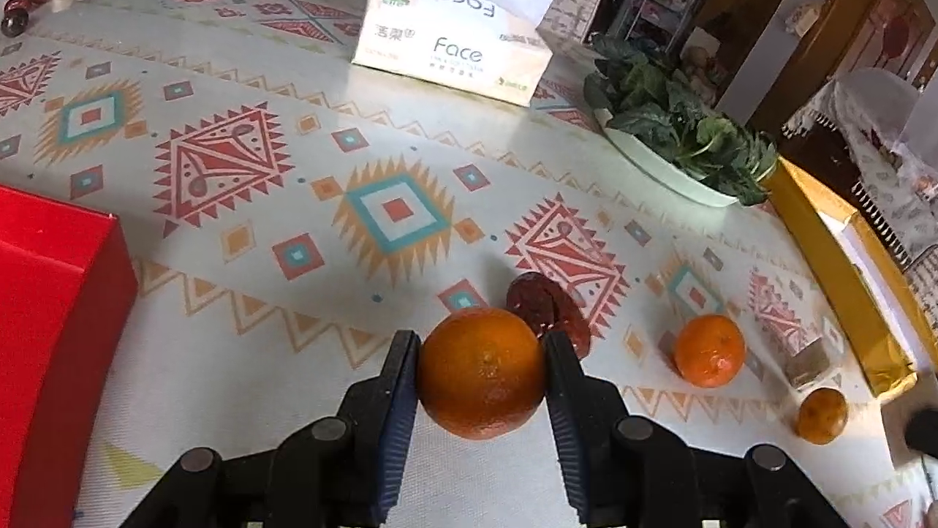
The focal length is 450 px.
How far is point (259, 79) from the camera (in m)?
0.241
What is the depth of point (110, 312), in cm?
10.1
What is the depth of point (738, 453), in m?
0.171
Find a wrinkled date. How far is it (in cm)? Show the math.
Location: (547, 311)
Opposite edges: (514, 280), (590, 345)
Span in the image = √((590 − 514)² + (345 − 280)²) = 100 px
Real span ≈ 4.0 cm
Depth = focal length × real span / span in the image = 450 × 4.0 / 100 = 18.0 cm
